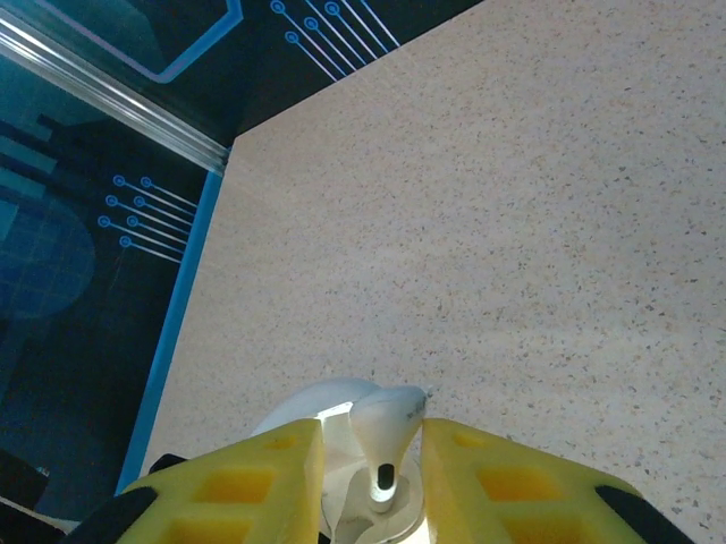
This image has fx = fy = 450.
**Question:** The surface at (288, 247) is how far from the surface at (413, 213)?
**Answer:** Approx. 0.191 metres.

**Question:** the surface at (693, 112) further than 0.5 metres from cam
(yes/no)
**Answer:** No.

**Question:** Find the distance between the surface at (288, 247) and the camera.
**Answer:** Approx. 0.560 metres.

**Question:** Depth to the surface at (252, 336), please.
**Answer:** Approx. 0.546 metres.

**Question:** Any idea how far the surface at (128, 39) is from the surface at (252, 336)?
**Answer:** Approx. 0.458 metres.

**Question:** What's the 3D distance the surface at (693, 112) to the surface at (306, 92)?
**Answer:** Approx. 0.505 metres.

